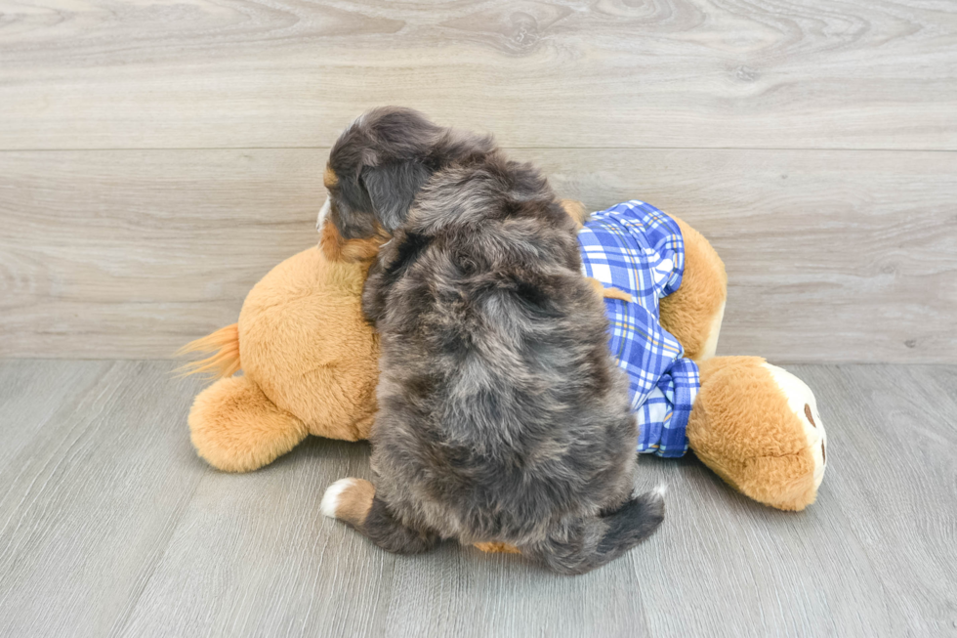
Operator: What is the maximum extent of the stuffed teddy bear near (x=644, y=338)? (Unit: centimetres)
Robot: roughly 48.1 cm
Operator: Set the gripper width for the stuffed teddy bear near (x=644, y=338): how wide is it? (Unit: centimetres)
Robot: roughly 26.7 cm
